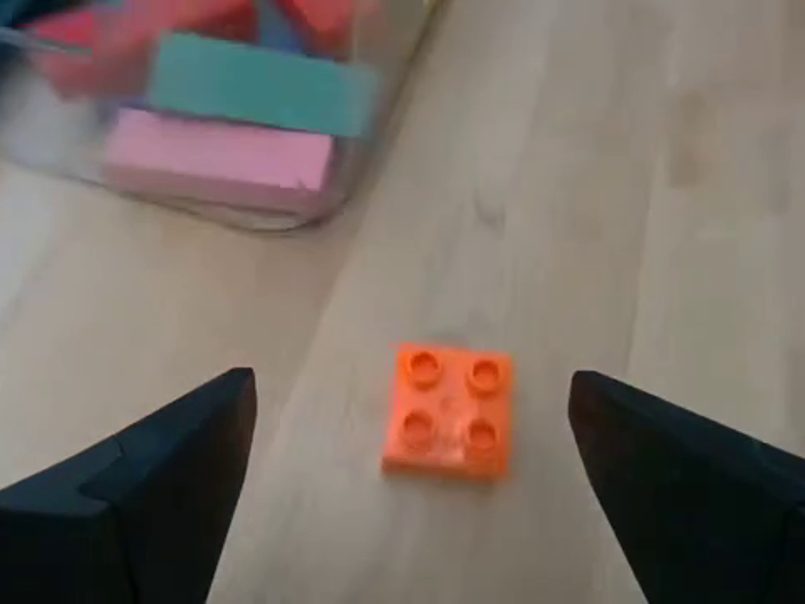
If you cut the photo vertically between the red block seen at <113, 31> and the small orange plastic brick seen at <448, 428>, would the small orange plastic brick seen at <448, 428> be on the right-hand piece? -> yes
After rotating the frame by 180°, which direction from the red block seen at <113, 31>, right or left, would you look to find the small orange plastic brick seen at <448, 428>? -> left
